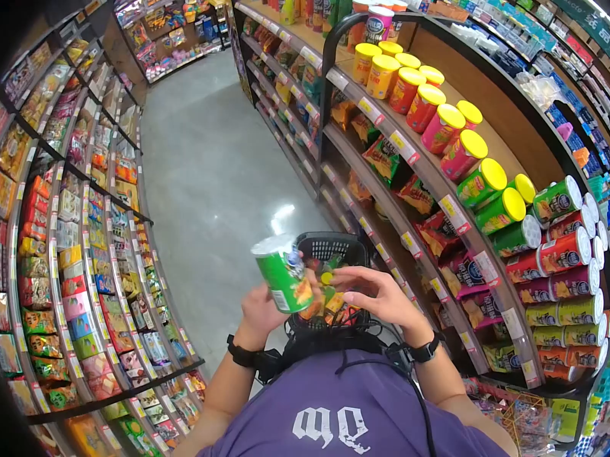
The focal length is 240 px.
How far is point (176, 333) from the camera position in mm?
1385

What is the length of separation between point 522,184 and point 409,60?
1.426 ft

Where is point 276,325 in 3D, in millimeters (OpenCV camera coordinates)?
(-57, 184, 421)

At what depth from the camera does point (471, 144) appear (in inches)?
14.36

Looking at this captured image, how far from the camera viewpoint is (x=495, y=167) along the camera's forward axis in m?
0.34

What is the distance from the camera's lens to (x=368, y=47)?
0.48 m

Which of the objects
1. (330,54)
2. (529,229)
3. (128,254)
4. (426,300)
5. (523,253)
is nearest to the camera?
(529,229)

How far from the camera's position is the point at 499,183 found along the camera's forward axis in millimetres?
341

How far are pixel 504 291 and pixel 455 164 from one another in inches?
13.04

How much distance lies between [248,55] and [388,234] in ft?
6.07

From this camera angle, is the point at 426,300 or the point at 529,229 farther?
the point at 426,300

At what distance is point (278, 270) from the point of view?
1.092ft

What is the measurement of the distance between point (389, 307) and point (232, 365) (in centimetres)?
31.2

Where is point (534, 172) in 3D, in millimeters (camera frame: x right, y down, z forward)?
(674, -173, 426)

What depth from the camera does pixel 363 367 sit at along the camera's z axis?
374 mm

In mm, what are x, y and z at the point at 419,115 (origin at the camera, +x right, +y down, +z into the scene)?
(268, -274, 464)

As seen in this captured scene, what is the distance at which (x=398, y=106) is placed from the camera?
0.52 metres

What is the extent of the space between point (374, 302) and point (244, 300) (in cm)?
21.6

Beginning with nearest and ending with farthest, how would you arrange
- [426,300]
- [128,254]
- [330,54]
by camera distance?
[330,54] < [426,300] < [128,254]

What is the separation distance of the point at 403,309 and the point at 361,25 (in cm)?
81.8

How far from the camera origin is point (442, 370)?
32.1 centimetres

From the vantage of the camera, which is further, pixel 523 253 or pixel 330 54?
pixel 330 54
